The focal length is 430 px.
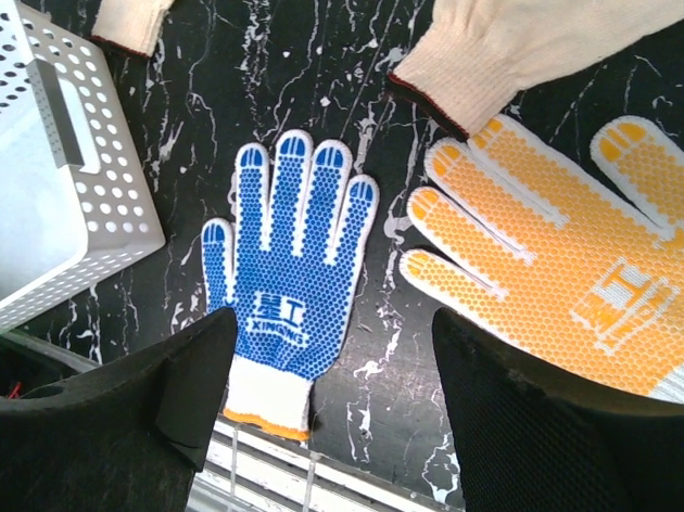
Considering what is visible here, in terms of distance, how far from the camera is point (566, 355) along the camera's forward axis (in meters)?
0.243

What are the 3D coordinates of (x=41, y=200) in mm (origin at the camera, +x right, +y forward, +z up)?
(-302, 424, 56)

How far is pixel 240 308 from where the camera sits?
0.325m

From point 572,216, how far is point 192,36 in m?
0.311

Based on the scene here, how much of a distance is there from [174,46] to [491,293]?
31.4cm

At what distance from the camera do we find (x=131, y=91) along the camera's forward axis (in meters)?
0.370

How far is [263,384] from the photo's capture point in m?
0.324

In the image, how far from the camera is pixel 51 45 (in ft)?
1.062

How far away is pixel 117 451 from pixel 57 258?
430 millimetres

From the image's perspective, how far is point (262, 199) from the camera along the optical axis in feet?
1.042

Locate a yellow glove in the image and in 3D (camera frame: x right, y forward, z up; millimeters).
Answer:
(536, 267), at (113, 246, -7)

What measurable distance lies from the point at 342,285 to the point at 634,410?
24.1 cm

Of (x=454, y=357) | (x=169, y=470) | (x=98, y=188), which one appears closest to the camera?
(x=169, y=470)

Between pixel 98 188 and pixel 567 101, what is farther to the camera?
pixel 98 188

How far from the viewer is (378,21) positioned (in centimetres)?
28.1

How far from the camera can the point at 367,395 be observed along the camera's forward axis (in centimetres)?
30.0

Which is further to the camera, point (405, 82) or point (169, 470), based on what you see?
point (405, 82)

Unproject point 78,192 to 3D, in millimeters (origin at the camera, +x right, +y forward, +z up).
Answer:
(-182, 292, 44)
